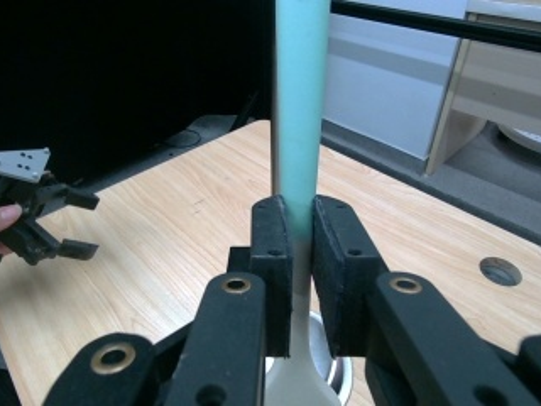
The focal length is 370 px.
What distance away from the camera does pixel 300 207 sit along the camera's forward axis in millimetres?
100

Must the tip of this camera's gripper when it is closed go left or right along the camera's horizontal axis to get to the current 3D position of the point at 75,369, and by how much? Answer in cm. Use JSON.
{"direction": "left", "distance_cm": 3.6}

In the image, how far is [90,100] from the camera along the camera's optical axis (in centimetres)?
133.3

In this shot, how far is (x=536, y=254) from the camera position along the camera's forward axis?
503 mm

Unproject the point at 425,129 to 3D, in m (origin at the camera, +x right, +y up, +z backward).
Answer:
(0.671, 0.319, -1.597)

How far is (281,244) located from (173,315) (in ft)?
1.310

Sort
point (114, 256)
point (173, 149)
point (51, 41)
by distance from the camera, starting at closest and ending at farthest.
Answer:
point (114, 256), point (51, 41), point (173, 149)

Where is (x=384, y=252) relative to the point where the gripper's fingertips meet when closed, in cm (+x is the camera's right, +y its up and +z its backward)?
(15.0, -6.3, -39.7)

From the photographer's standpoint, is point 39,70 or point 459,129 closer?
point 39,70

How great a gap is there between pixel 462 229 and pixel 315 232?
52.3 centimetres

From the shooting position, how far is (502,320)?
0.425 meters

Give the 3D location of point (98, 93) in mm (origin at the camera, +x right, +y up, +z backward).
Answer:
(-635, 404, -1347)

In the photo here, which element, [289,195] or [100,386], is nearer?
[100,386]

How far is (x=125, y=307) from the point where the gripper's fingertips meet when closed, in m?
0.402

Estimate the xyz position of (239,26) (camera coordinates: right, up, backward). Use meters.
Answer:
(-0.144, 0.815, -1.686)

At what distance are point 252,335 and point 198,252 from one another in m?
0.473

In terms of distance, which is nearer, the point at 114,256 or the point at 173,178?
the point at 114,256

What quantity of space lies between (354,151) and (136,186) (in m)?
1.380

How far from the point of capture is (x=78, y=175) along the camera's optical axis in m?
1.418

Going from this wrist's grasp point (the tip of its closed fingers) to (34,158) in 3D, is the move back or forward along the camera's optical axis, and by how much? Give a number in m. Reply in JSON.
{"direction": "forward", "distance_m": 0.279}

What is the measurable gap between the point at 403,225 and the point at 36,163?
0.485 metres

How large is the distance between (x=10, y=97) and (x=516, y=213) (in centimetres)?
186.0

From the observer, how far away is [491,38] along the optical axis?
98.5 cm

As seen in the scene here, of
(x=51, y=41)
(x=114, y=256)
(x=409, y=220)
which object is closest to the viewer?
(x=114, y=256)

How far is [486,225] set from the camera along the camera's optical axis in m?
0.548

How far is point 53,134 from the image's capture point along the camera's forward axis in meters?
1.287

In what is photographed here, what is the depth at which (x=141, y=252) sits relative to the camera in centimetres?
51.9
